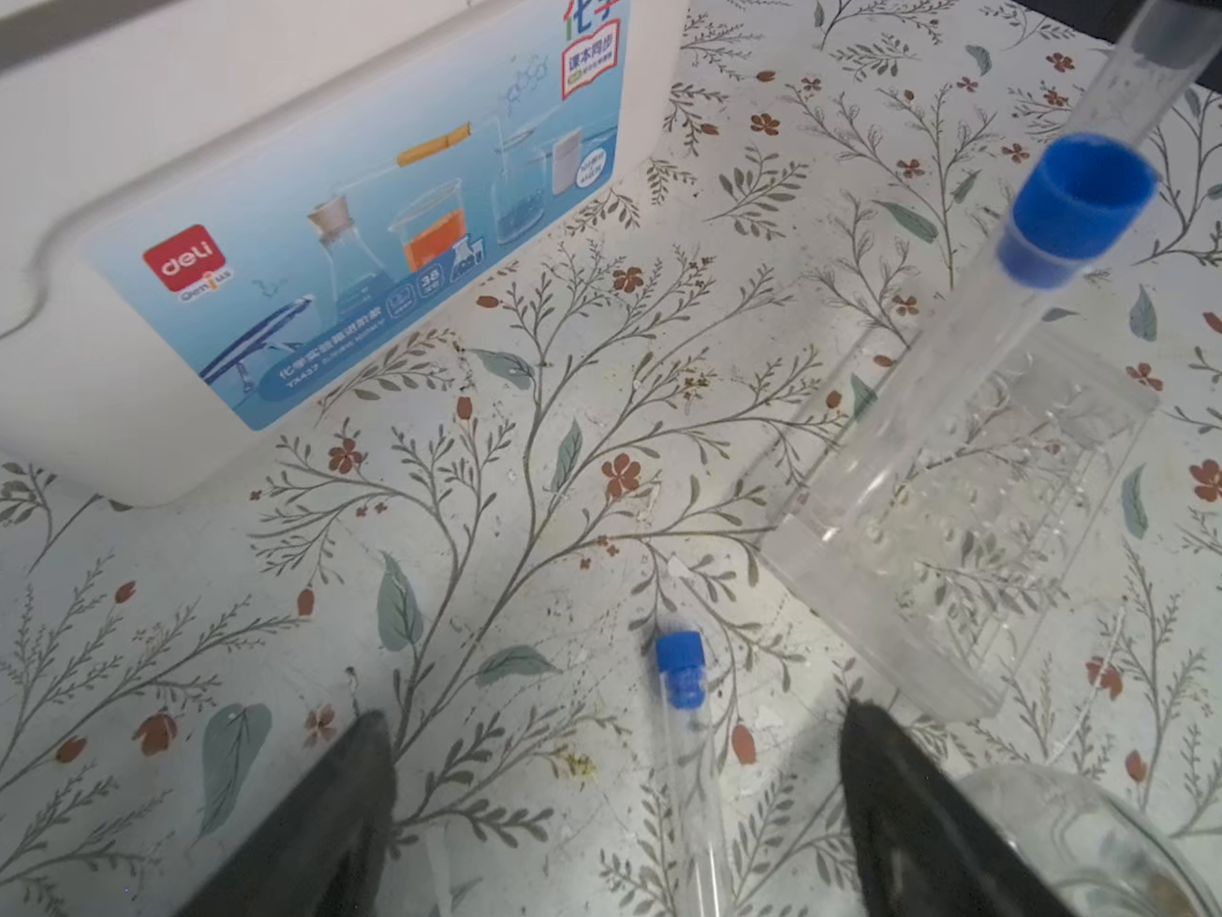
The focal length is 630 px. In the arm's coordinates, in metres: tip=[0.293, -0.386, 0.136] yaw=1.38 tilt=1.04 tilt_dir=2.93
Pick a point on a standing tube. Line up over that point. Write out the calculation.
Standing tube: pixel (1077, 212)
Where the gripper would land: (601, 786)
Error right in the image: about 0.067 m
Error up in the image: about 0.060 m
Image right, in the arm's axes = (cos(yaw), sin(yaw)) = (cos(1.38), sin(1.38)) = (0.190, 0.982)
Image up, in the arm's axes = (-sin(yaw), cos(yaw)) = (-0.982, 0.190)
Move = error right * image right + error up * image up = 0.067 * (0.190, 0.982) + 0.060 * (-0.982, 0.190) = (-0.046, 0.077) m
Goal = tip + move = (0.293, -0.386) + (-0.046, 0.077) = (0.247, -0.309) m
Length of the move = sqrt((-0.046)^2 + 0.077^2) = 0.090 m
Lined up to begin with (within 0.02 m)? 0.090 >= 0.02, so no
